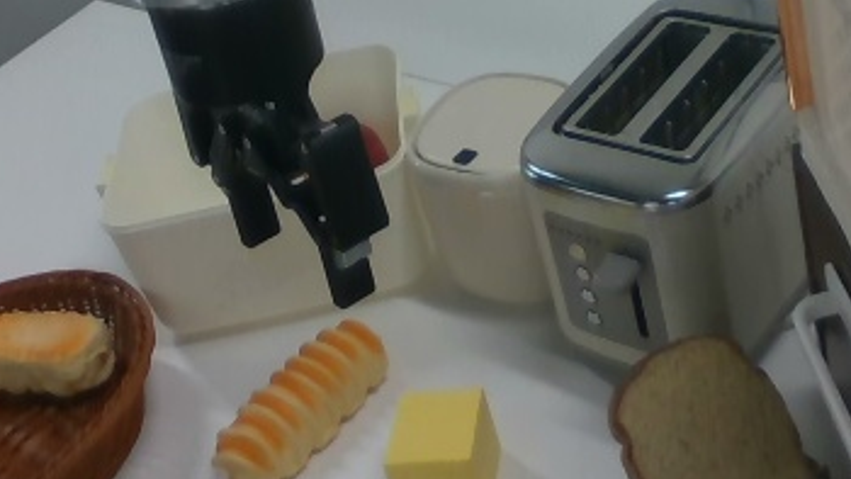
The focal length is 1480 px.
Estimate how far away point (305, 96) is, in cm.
68.5
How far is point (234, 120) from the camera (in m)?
0.72
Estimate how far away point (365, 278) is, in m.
0.71
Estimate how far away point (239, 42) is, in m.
0.66
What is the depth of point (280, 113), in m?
0.68
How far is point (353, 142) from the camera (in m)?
0.67
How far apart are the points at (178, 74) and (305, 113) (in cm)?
6.1
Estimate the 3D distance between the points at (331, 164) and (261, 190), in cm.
12.8
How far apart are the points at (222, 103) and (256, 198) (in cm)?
11.8
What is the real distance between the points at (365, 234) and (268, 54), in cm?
9.4
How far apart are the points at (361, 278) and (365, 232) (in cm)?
3.7
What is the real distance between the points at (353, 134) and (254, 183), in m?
0.13
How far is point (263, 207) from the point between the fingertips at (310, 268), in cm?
4.8
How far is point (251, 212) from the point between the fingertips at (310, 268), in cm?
4.8
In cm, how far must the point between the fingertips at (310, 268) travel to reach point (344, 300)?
5.0
